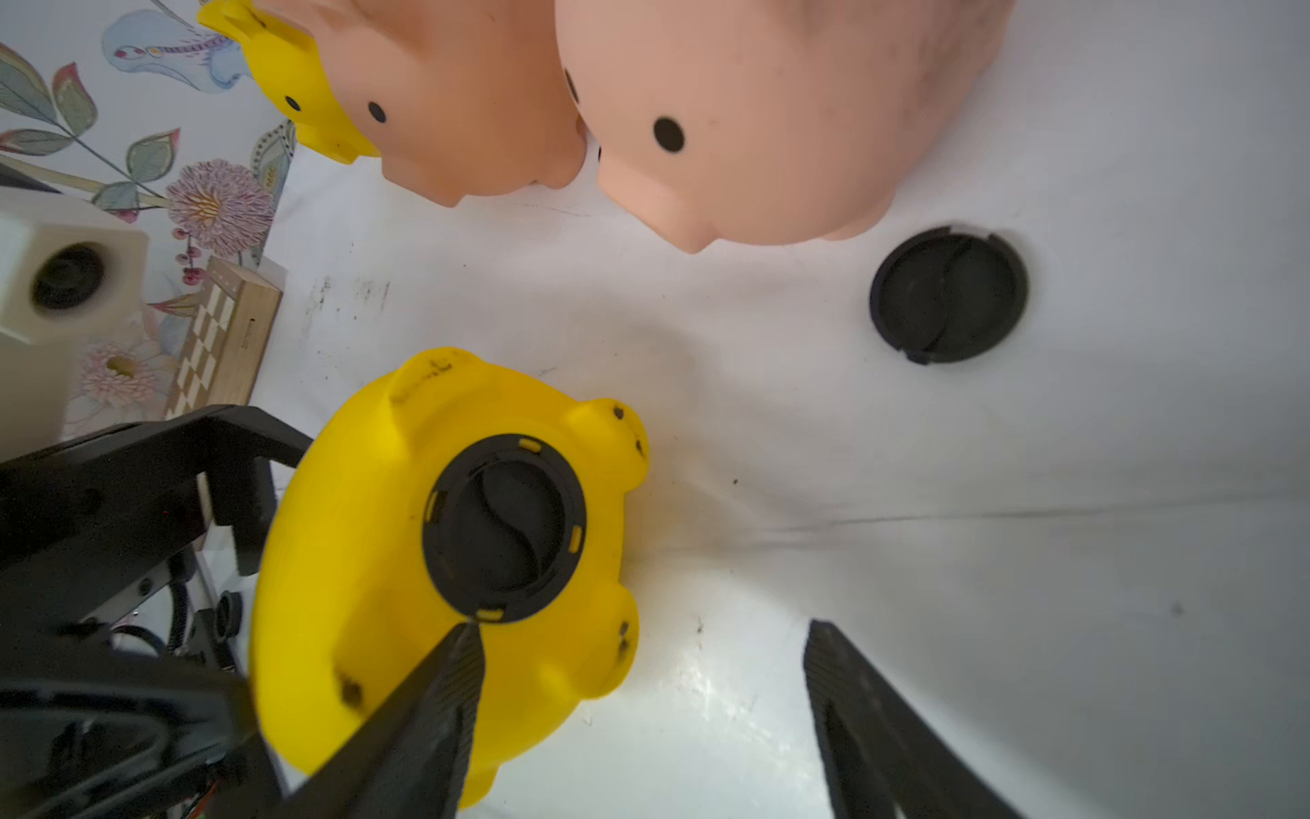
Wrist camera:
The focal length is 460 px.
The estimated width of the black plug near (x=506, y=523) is 42 millimeters.
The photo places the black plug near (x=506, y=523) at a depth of 125 millimeters.
